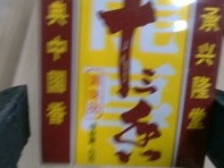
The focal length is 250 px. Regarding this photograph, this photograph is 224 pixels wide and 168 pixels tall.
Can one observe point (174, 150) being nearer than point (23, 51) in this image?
Yes

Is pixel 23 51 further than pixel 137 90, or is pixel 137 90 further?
pixel 23 51

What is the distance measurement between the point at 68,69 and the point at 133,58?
2.2 centimetres

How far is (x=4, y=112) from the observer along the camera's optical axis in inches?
2.86

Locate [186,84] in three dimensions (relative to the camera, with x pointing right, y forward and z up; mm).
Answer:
(24, 84, 0)

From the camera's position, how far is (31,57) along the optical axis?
21.8 centimetres

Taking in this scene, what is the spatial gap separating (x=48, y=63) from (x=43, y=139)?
0.087 feet

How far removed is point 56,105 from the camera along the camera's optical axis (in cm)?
8.2

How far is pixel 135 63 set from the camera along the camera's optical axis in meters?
0.08

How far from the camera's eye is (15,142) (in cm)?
7.8

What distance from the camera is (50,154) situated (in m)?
0.09

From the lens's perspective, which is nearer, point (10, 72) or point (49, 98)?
point (49, 98)

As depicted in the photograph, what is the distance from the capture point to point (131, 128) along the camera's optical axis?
0.09 m

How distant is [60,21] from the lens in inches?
3.08

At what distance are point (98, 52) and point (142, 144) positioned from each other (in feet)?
0.12

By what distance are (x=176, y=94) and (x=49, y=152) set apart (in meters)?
0.05

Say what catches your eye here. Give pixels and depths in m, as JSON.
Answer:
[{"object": "box", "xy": [133, 57], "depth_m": 0.082}]

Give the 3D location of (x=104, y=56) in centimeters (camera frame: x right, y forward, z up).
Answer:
(-0.3, 8.1, 0.9)
